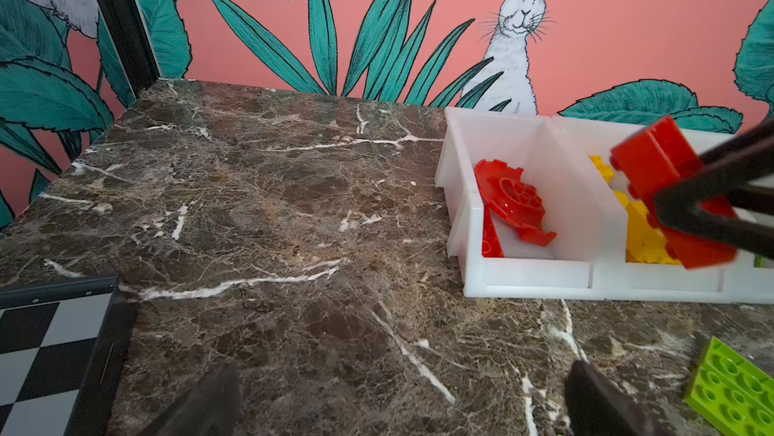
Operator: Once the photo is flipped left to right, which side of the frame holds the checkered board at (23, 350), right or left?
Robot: right
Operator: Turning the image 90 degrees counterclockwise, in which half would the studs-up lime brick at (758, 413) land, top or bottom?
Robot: top
